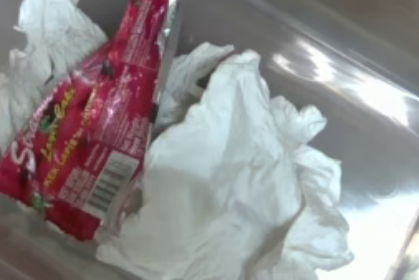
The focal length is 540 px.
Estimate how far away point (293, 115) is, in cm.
26.8
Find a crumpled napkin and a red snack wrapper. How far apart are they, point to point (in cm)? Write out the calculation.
Crumpled napkin: pixel (234, 191), depth ≈ 26.5 cm
Red snack wrapper: pixel (93, 116), depth ≈ 26.7 cm
Difference in the image plane ≈ 7.9 cm
Depth difference = 26.7 - 26.5 = 0.2 cm
Distance = sqrt(difference in the image plane^2 + depth difference^2) = sqrt(7.9^2 + 0.2^2) = 7.9 cm
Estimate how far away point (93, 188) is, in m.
0.262
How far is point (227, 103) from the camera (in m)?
0.258
